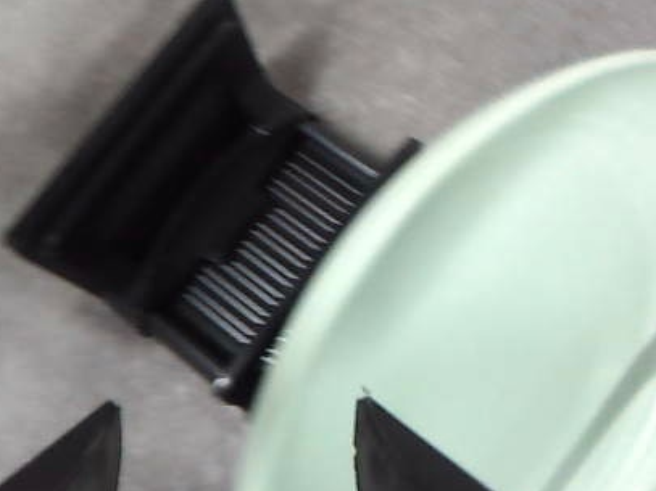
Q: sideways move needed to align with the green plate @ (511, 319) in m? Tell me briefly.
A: It's 0.076 m to the right.
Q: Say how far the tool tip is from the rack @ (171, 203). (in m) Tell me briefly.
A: About 0.171 m from the rack.
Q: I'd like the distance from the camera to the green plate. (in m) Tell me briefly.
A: 0.202 m.
